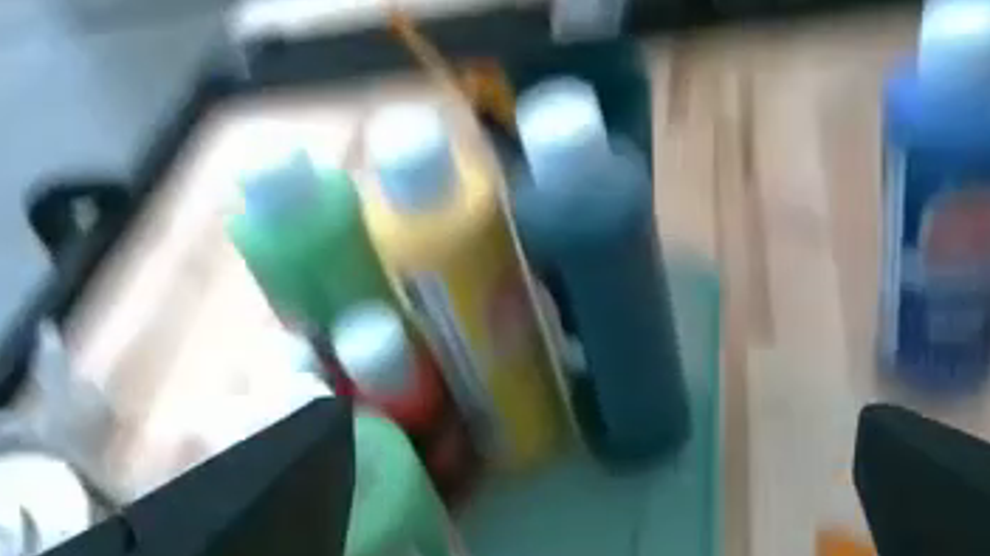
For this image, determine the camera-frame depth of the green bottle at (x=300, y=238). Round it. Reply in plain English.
In camera coordinates, the green bottle at (x=300, y=238) has a depth of 0.34 meters.
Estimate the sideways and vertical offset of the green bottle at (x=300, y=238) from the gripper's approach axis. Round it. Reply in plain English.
To center the green bottle at (x=300, y=238) on the tool axis, the gripper moves 0.09 meters left and 0.05 meters down.
